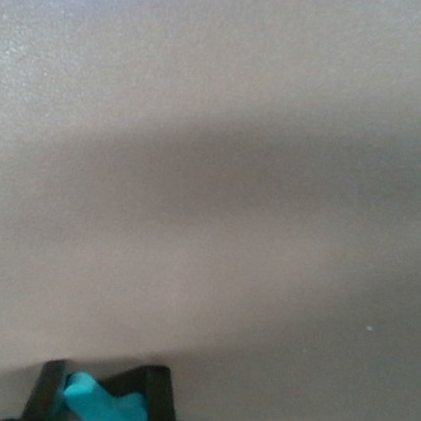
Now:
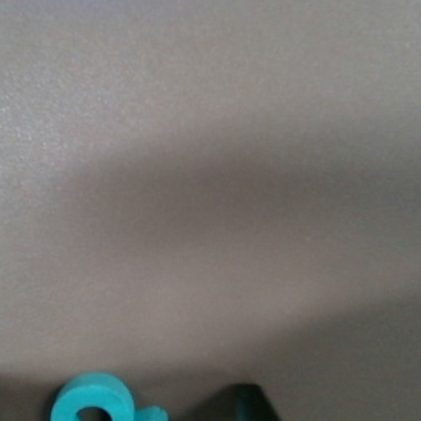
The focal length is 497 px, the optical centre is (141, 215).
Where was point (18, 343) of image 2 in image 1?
out of view
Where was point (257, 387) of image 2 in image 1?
on the gripper
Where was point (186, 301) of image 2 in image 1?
out of view
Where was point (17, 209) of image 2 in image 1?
out of view
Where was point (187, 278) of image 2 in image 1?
out of view
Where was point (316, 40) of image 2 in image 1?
out of view
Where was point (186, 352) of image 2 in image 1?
out of view
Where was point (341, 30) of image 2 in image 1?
out of view
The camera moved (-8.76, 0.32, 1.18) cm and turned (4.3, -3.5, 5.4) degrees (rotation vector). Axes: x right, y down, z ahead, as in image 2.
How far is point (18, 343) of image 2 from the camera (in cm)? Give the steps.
In image 1: out of view, so can't triangulate
Depth: about 14.7 cm
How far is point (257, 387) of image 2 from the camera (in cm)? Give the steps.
In image 1: it moves with the camera, so can't triangulate
Depth: about 14.2 cm
